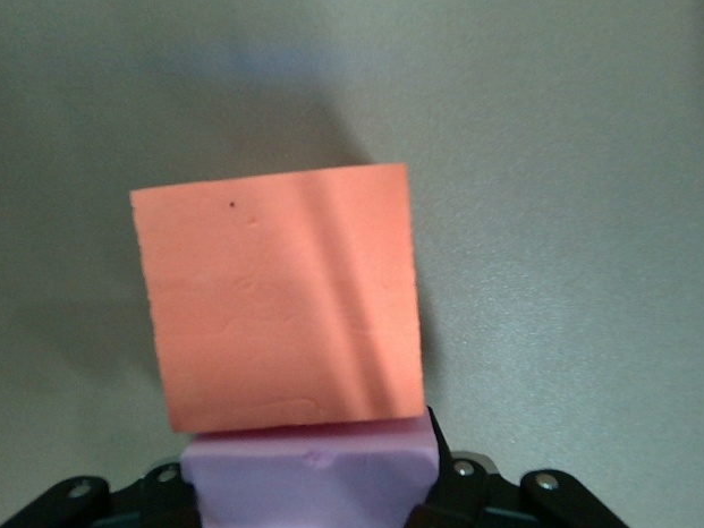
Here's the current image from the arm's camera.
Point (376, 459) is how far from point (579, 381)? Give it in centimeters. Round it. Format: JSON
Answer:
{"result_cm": 10}
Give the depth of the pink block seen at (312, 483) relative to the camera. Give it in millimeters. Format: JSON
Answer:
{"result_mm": 102}
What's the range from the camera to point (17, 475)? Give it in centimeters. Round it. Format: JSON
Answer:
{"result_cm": 17}
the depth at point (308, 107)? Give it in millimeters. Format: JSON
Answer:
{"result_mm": 153}
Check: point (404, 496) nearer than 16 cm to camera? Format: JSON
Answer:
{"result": true}
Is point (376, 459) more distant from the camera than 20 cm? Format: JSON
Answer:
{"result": false}
